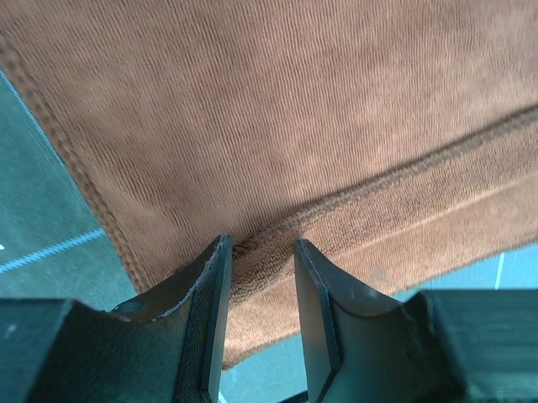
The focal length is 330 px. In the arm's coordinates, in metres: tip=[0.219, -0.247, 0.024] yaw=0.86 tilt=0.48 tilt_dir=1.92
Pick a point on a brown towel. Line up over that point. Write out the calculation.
Brown towel: at (366, 128)
Spot straight below the gripper: (261, 241)
Error right in the picture: about 0.047 m
Error up in the picture: about 0.048 m
Picture right, in the arm's axes = (cos(yaw), sin(yaw)) = (cos(0.86), sin(0.86)) = (0.652, 0.758)
Picture up, in the arm's axes = (-sin(yaw), cos(yaw)) = (-0.758, 0.652)
Move = error right * picture right + error up * picture up = 0.047 * (0.652, 0.758) + 0.048 * (-0.758, 0.652) = (-0.006, 0.067) m
New position = tip + move = (0.219, -0.247) + (-0.006, 0.067) = (0.213, -0.180) m
Distance to move = sqrt((-0.006)^2 + 0.067^2) = 0.067 m
Already lined up (within 0.02 m)? 0.067 >= 0.02, so no
